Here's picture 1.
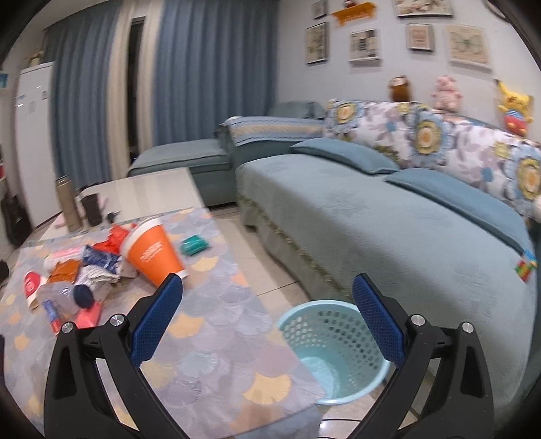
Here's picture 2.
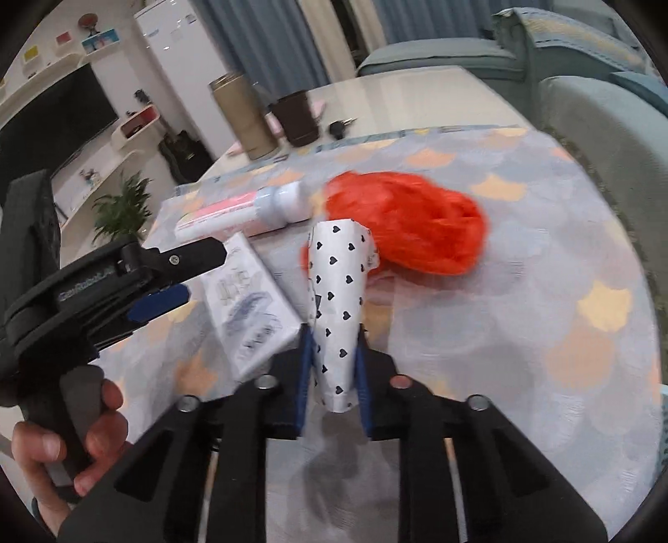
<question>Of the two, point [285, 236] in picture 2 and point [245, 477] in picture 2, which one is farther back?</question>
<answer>Point [285, 236] in picture 2</answer>
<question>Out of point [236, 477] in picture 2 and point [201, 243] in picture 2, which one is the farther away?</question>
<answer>Point [201, 243] in picture 2</answer>
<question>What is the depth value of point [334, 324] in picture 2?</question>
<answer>4.2 inches</answer>
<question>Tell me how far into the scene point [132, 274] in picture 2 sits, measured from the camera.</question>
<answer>3.0 inches</answer>
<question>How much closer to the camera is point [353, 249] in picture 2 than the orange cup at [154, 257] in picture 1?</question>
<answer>7.0 inches</answer>
